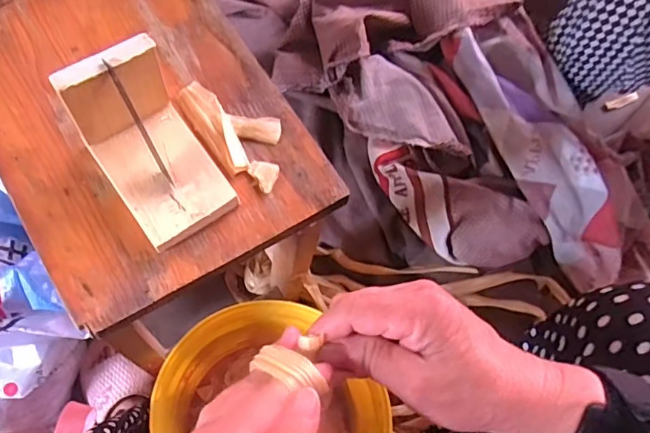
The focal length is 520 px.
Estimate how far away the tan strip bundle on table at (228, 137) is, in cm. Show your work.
Edges: (175, 97), (277, 143)
Real span ~ 9.3 cm
Span in pixels = sqrt((277 - 175)**2 + (143 - 97)**2) = 112 px
Depth = focal length * real span / span in pixels = 520 * 9.3 / 112 = 43.2 cm
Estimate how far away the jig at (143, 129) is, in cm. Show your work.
Edges: (96, 52), (194, 234)
Real span ~ 15.2 cm
Span in pixels = sqrt((194 - 96)**2 + (234 - 52)**2) = 207 px
Depth = focal length * real span / span in pixels = 520 * 15.2 / 207 = 38.2 cm
